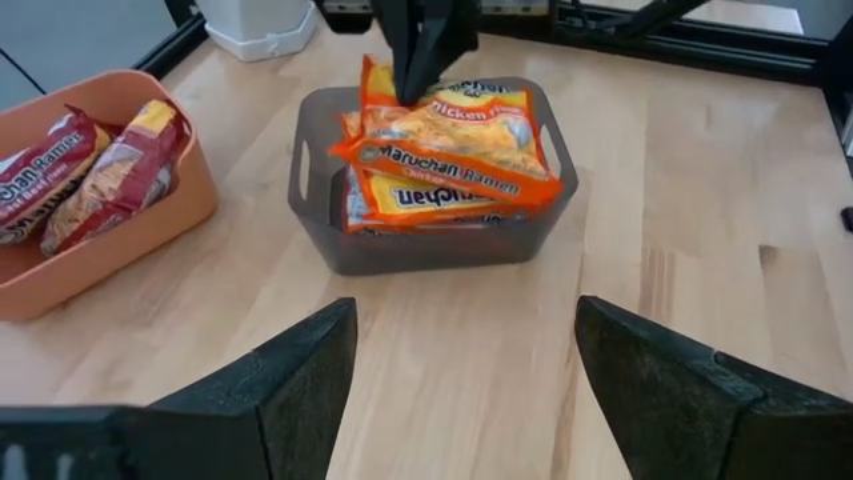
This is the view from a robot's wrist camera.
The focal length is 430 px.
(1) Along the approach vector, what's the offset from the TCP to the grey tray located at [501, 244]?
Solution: About 0.206 metres.
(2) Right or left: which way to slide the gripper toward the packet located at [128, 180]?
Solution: Left.
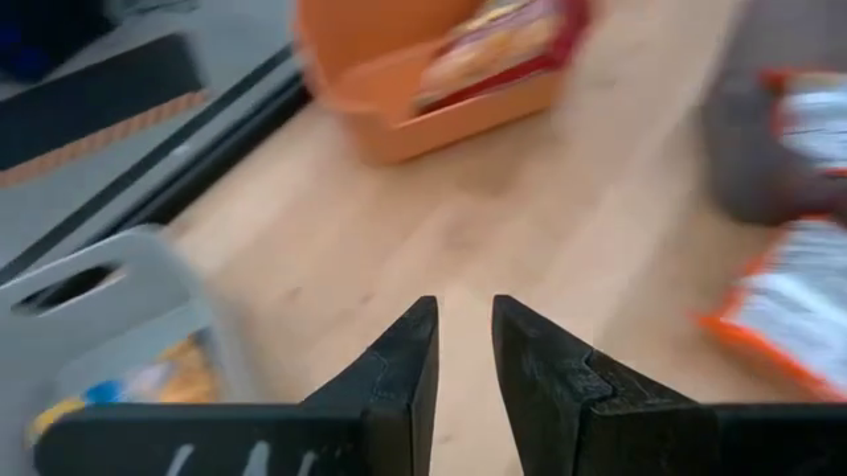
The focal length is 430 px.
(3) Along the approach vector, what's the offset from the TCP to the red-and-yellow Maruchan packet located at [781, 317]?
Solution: About 0.105 metres.
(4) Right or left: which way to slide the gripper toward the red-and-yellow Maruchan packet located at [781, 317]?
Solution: Right.
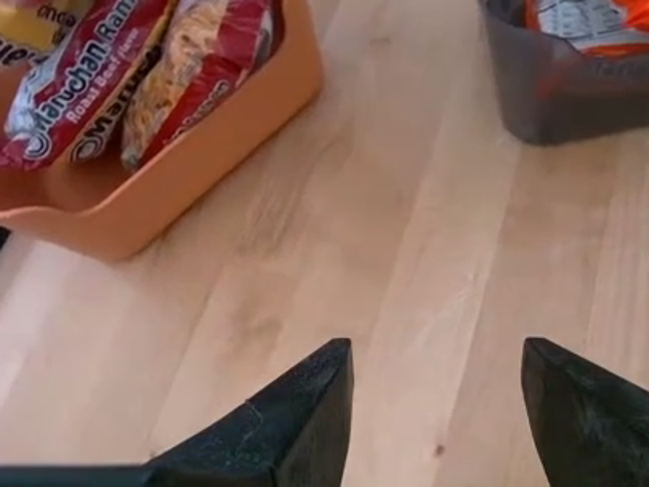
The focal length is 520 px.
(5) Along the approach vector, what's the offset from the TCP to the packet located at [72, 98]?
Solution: About 0.166 metres.
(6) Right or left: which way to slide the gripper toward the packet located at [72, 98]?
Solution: Left.
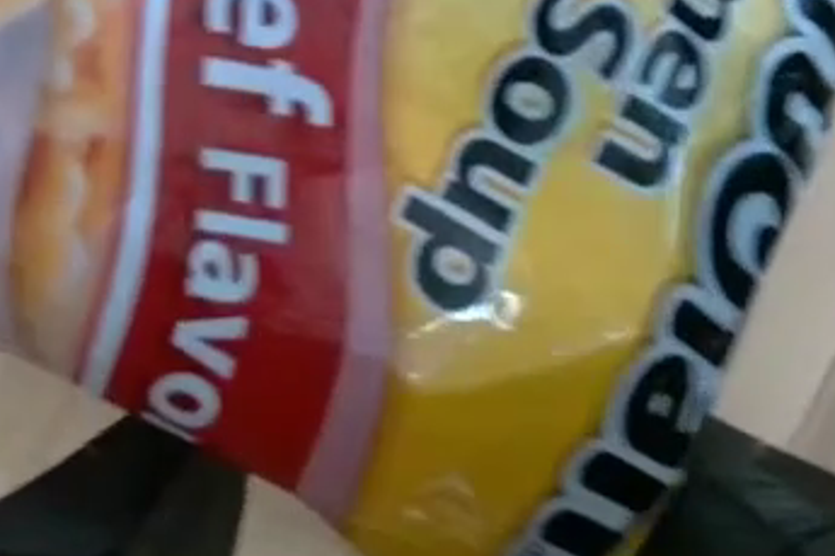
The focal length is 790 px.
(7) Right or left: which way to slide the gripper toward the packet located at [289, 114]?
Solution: Left.
